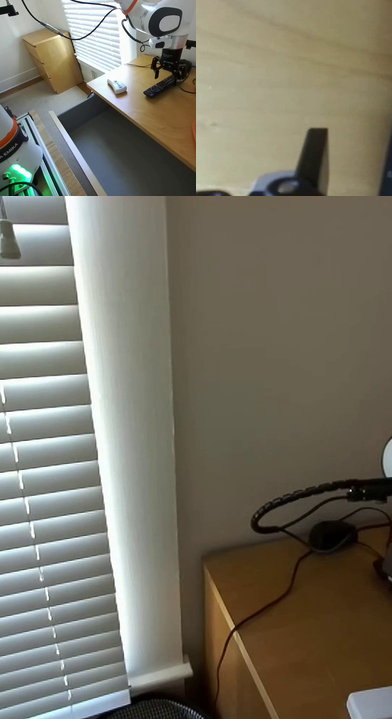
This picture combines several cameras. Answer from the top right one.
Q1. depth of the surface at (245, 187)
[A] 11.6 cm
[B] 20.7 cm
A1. B

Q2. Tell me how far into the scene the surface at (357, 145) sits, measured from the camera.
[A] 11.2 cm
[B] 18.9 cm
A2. B

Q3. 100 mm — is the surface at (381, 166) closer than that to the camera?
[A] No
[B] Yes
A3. A

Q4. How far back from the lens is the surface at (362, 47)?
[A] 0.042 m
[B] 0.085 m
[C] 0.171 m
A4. C

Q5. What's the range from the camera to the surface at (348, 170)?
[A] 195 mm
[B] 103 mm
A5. A

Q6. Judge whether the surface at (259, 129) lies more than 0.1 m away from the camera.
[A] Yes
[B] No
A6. A

